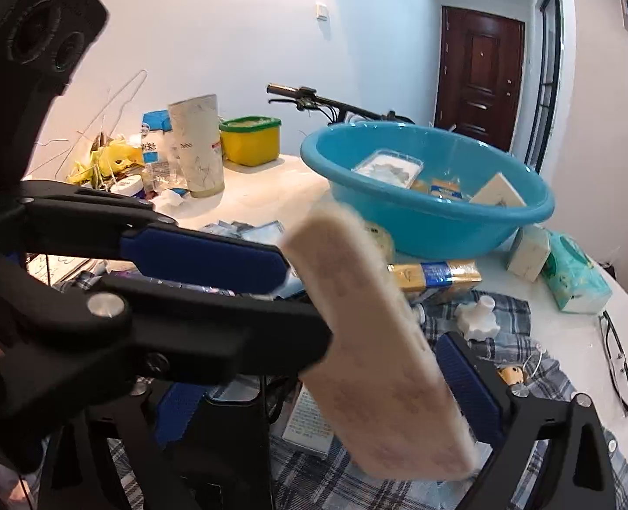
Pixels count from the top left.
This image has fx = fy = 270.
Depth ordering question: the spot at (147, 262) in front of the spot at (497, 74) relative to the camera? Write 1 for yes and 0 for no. 1
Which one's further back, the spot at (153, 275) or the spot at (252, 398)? the spot at (252, 398)
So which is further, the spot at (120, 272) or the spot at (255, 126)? the spot at (255, 126)
